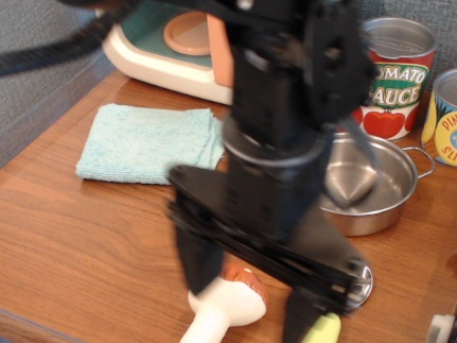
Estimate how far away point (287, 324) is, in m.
0.30
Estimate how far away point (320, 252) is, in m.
0.27
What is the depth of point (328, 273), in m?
0.28
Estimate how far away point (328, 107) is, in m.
0.23
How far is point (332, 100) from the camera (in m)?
0.23
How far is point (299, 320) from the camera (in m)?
0.29
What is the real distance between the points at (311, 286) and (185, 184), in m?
0.07
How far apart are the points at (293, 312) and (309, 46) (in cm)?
12.6
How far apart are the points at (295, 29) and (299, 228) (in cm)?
10.3
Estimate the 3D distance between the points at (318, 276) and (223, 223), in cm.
5.5
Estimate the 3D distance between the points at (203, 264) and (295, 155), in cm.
10.0
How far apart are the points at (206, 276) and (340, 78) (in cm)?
14.2
